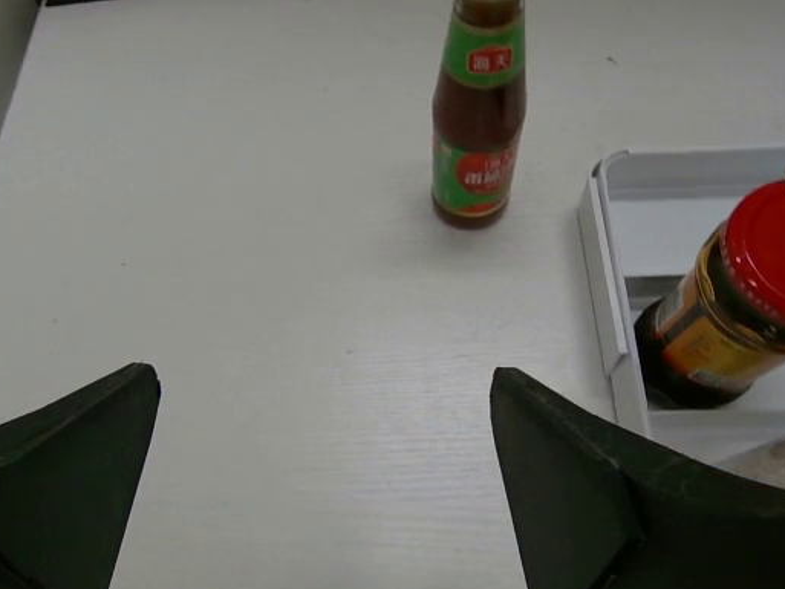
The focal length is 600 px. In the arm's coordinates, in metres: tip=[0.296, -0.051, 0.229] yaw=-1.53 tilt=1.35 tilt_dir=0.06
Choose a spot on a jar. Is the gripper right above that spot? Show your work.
Jar: pixel (759, 299)
Going straight down, the gripper lands at: (369, 512)
Offset right in the image ≈ 0.158 m
Offset up in the image ≈ 0.056 m
Image right, in the arm's axes = (cos(yaw), sin(yaw)) = (cos(-1.53), sin(-1.53)) = (0.041, -0.999)
Image up, in the arm's axes = (-sin(yaw), cos(yaw)) = (0.999, 0.041)
Move = offset right · image right + offset up · image up = 0.158 · (0.041, -0.999) + 0.056 · (0.999, 0.041) = (0.062, -0.156) m
Target = tip + move = (0.296, -0.051) + (0.062, -0.156) = (0.358, -0.207) m
Distance to move = √(0.062² + (-0.156)²) = 0.168 m
Lined up (within 0.02 m)? 0.168 ≥ 0.02, so no
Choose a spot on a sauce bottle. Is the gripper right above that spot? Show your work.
Sauce bottle: pixel (481, 92)
Going straight down, the gripper lands at: (369, 512)
Offset right in the image ≈ 0.067 m
Offset up in the image ≈ 0.187 m
Image right, in the arm's axes = (cos(yaw), sin(yaw)) = (cos(-1.53), sin(-1.53)) = (0.041, -0.999)
Image up, in the arm's axes = (-sin(yaw), cos(yaw)) = (0.999, 0.041)
Move = offset right · image right + offset up · image up = 0.067 · (0.041, -0.999) + 0.187 · (0.999, 0.041) = (0.190, -0.059) m
Target = tip + move = (0.296, -0.051) + (0.190, -0.059) = (0.486, -0.110) m
Distance to move = √(0.190² + (-0.059)²) = 0.199 m
Lined up (within 0.02 m)? 0.199 ≥ 0.02, so no
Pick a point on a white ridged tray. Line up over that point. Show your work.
White ridged tray: pixel (651, 207)
Going straight down, the gripper lands at: (369, 512)
Offset right in the image ≈ 0.190 m
Offset up in the image ≈ 0.189 m
Image right, in the arm's axes = (cos(yaw), sin(yaw)) = (cos(-1.53), sin(-1.53)) = (0.041, -0.999)
Image up, in the arm's axes = (-sin(yaw), cos(yaw)) = (0.999, 0.041)
Move = offset right · image right + offset up · image up = 0.190 · (0.041, -0.999) + 0.189 · (0.999, 0.041) = (0.197, -0.182) m
Target = tip + move = (0.296, -0.051) + (0.197, -0.182) = (0.493, -0.233) m
Distance to move = √(0.197² + (-0.182)²) = 0.268 m
Lined up to begin with (within 0.02 m)? 0.268 ≥ 0.02, so no
